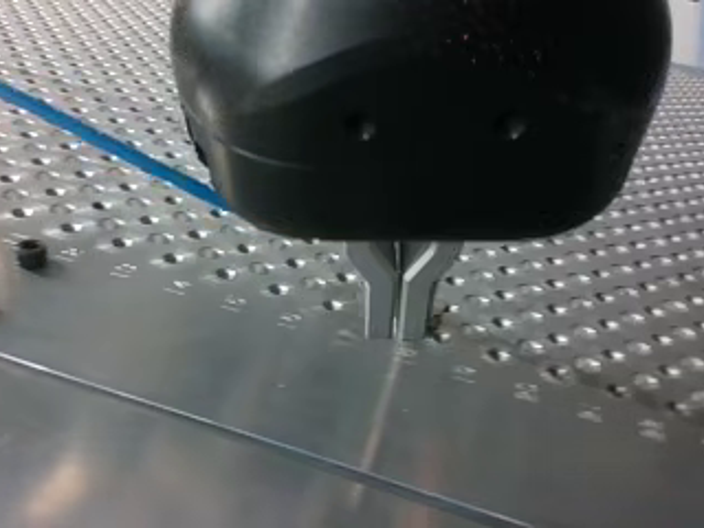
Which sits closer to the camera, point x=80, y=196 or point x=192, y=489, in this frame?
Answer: point x=192, y=489
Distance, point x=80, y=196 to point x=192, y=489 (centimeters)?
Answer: 14.9 centimetres
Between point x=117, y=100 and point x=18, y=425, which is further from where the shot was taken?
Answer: point x=117, y=100
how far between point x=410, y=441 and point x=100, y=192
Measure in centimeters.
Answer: 16.5 centimetres
